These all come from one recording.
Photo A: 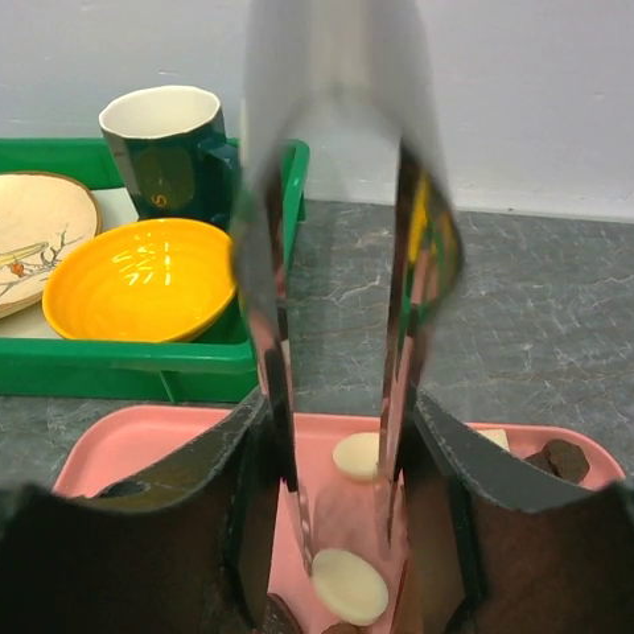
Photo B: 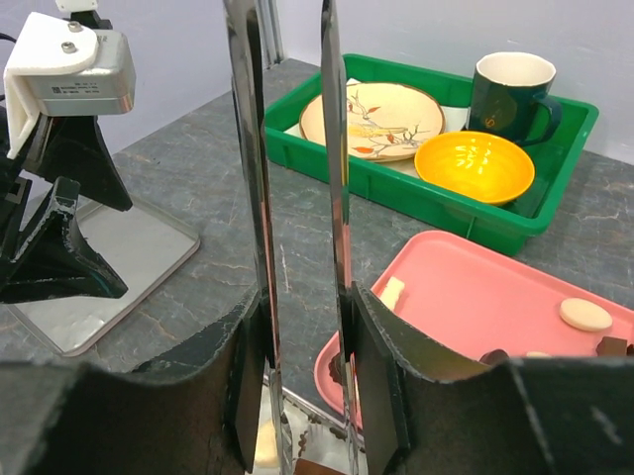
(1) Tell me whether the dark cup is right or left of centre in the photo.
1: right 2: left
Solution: 1
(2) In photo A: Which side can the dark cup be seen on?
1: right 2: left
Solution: 2
